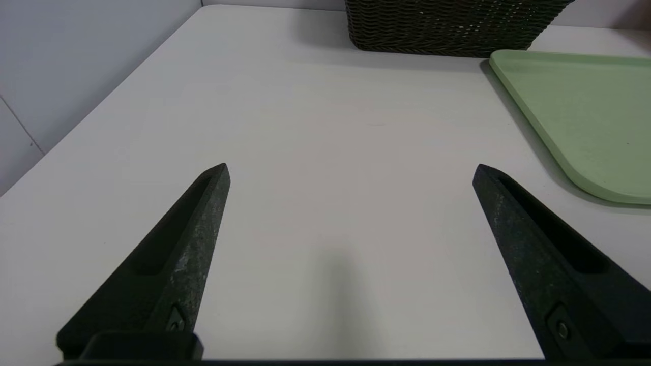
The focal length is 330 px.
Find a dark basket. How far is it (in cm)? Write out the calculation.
Pixel: (466, 28)
Endpoints: (348, 28), (544, 28)
Size in pixels = 544 - 348 = 196 px
Physical size ≈ 24.4 cm
Depth = focal length × physical size / size in pixels = 330 × 24.4 / 196 = 41.1 cm
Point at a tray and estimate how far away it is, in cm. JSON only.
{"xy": [580, 93], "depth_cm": 35.5}
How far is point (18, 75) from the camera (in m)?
0.25
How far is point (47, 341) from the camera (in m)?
0.17
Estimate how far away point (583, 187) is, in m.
0.26
